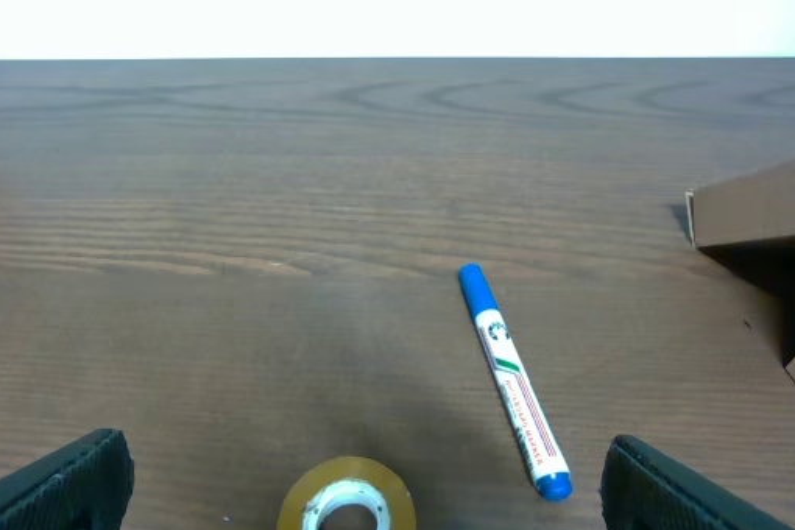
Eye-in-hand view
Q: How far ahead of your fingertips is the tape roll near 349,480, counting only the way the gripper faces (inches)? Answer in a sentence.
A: Moving straight along its axis, the tool tip reaches the level of the tape roll near 349,480 after 3.4 inches.
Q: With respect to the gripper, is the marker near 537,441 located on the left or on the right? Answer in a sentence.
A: To grasp the marker near 537,441, the jaws have to slide right.
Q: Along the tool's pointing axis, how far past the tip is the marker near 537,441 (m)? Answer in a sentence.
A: In the pointing direction, the distance still to close between the jaws and the marker near 537,441 is 0.104 metres.
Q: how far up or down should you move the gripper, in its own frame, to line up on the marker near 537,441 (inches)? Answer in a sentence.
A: The up/down move of the end effector in its own frame that lines it up with the marker near 537,441 is 3.7 inches down.
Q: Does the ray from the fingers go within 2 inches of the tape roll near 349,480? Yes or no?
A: No
